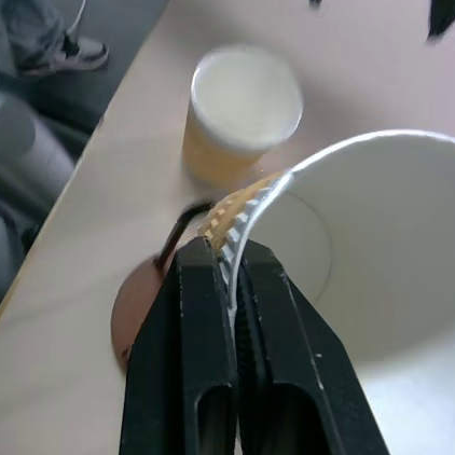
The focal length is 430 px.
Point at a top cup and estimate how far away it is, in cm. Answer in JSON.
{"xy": [245, 104], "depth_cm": 28.2}
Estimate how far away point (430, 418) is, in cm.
10.9
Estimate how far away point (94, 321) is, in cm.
28.4
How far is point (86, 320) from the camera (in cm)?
28.3
